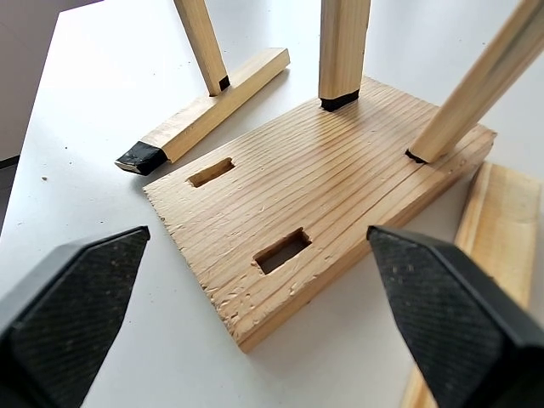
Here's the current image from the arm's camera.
From the camera, how far is the spot at pixel (286, 65)?
Options: 31.7 centimeters | 10.6 centimeters | 18.3 centimeters

31.7 centimeters

What's the range from the camera to the spot at pixel (425, 319)?
Options: 3.6 centimeters | 6.7 centimeters

6.7 centimeters

So how far is the spot at pixel (121, 62) from the spot at pixel (188, 291)?
Options: 71.6 centimeters | 39.1 centimeters

39.1 centimeters

I'd like the distance from the camera to the spot at pixel (121, 62).
Options: 38.4 centimeters | 137.5 centimeters | 260.0 centimeters | 72.7 centimeters

38.4 centimeters

How far from the camera would you say the spot at pixel (188, 291) is?
Options: 35.2 centimeters | 16.6 centimeters | 74.5 centimeters | 157.8 centimeters

16.6 centimeters

Work out how far the spot at pixel (260, 235) is from the camera's viewpoint.
Options: 68.4 centimeters | 15.8 centimeters | 32.9 centimeters

15.8 centimeters

Please verify whether the lens is less than 8.5 centimeters from the spot at pixel (467, 80).
Options: Yes | No

No

